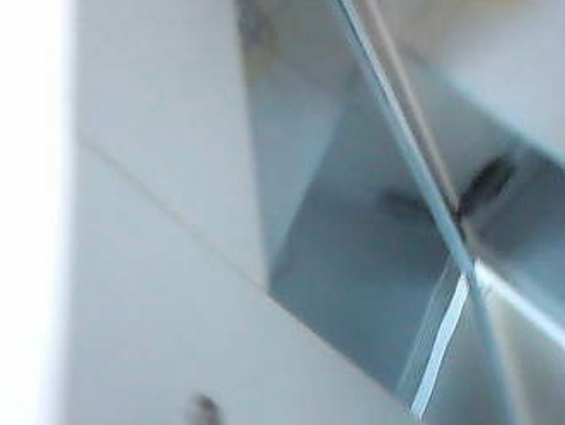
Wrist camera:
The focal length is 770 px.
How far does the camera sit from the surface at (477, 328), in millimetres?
946 millimetres

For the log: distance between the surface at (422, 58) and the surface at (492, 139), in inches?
8.7 inches

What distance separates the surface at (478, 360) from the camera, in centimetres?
92.4 centimetres

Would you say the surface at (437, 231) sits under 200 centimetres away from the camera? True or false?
True

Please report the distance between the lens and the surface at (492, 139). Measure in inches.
29.8 inches

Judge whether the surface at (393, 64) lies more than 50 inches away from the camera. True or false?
False

